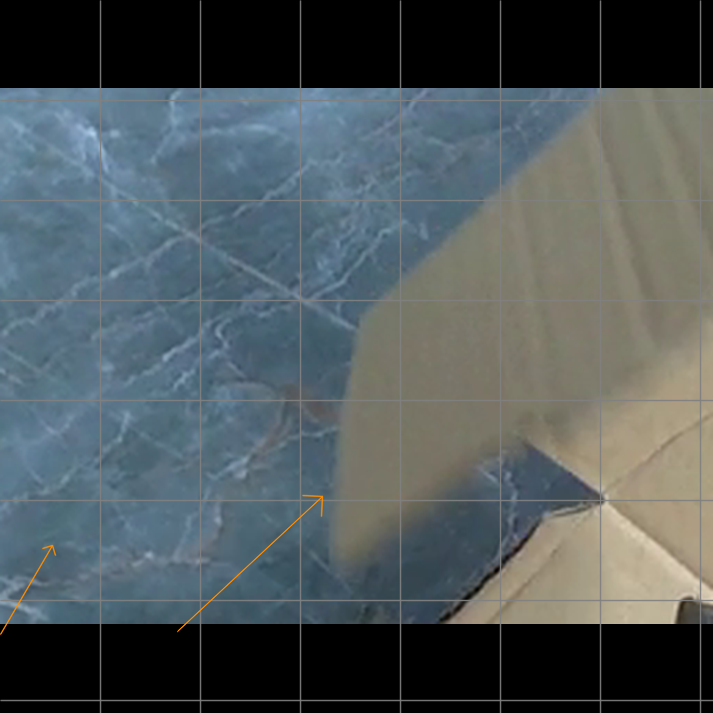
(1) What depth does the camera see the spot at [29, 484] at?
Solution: The spot at [29, 484] sits 204 mm from the camera.
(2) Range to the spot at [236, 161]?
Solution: From where the picture was taken, the spot at [236, 161] is about 232 mm away.
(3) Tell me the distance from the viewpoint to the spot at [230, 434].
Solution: In camera coordinates, the spot at [230, 434] has a depth of 216 mm.
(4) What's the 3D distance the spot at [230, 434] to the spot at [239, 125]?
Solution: The Euclidean distance from the spot at [230, 434] to the spot at [239, 125] measures 64 mm.
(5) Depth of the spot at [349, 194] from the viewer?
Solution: The distance between the lens and the spot at [349, 194] is 237 mm.
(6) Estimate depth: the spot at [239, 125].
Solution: From the lens, the spot at [239, 125] is about 234 mm away.
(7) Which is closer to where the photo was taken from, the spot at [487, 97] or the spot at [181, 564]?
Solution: Comparing the spot at [487, 97] and the spot at [181, 564], the smaller distance from the camera belongs to the spot at [181, 564].
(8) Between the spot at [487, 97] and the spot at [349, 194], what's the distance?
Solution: The vector from the spot at [487, 97] to the spot at [349, 194] has a length of 43 mm.
